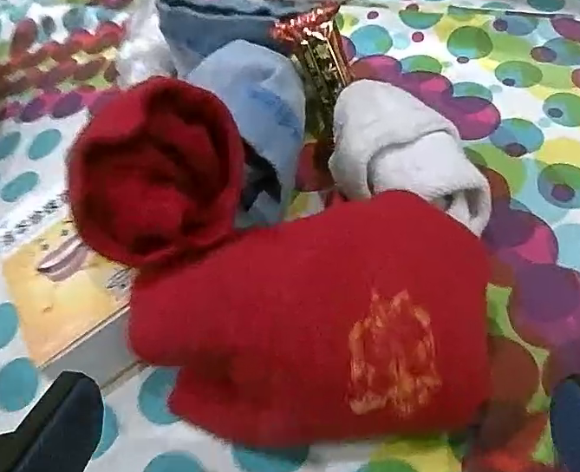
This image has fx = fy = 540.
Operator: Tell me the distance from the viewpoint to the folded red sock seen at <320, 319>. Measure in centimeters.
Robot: Approx. 13.2 centimeters
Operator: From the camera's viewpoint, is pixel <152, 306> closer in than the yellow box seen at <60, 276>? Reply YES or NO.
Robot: YES
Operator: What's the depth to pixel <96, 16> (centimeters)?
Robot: Approx. 35.4 centimeters
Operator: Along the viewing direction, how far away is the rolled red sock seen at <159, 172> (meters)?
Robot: Approx. 0.149 meters
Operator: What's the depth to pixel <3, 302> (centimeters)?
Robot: Approx. 22.1 centimeters
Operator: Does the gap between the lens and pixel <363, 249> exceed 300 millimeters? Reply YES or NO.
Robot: NO
